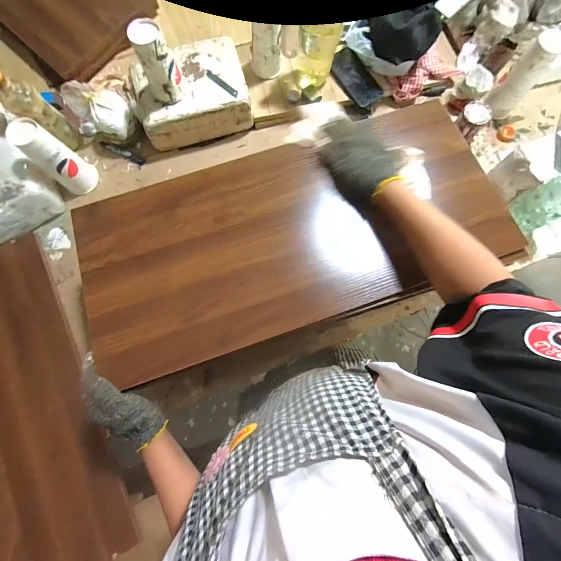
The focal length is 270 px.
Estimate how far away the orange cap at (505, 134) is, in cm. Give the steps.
Edge pixels: (496, 133), (516, 133)
Physical span ≈ 5.2 cm
Span in the image = 516 − 496 = 20 px
Distance from the camera = focal length × physical span / span in the image = 270 × 5.2 / 20 = 70.2 cm
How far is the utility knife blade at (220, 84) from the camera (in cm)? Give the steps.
Edge pixels: (205, 71), (237, 96)
Physical span ≈ 9.4 cm
Span in the image = √((237 − 205)² + (96 − 71)²) = 41 px
Distance from the camera = focal length × physical span / span in the image = 270 × 9.4 / 41 = 61.9 cm
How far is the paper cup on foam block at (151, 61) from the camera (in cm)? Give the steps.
Edge pixels: (137, 18), (174, 103)
Physical span ≈ 19.3 cm
Span in the image = √((174 − 137)² + (103 − 18)²) = 93 px
Distance from the camera = focal length × physical span / span in the image = 270 × 19.3 / 93 = 56.0 cm
